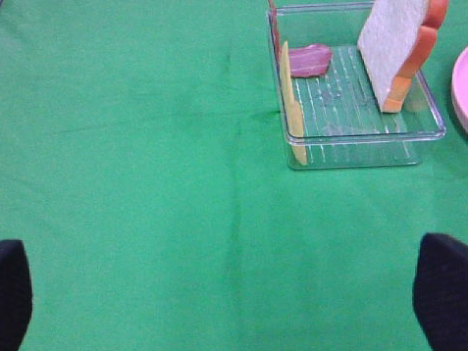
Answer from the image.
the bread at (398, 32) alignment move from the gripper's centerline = Right 16.7 cm; up 0.9 cm.
